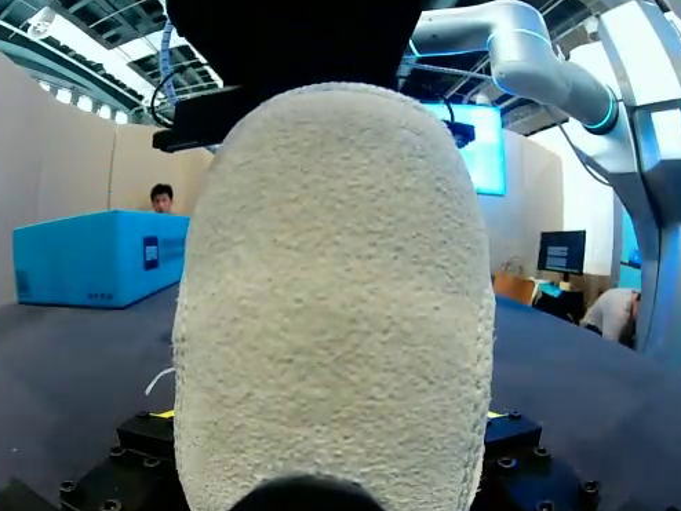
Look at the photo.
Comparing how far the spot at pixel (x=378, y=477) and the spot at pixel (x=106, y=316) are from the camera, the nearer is the spot at pixel (x=378, y=477).
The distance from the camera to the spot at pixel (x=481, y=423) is four centimetres.
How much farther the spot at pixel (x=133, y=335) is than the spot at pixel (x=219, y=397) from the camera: twenty centimetres.
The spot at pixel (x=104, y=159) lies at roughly one hundred sixty-eight centimetres from the camera.
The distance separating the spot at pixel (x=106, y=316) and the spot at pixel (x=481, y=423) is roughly forty-two centimetres.
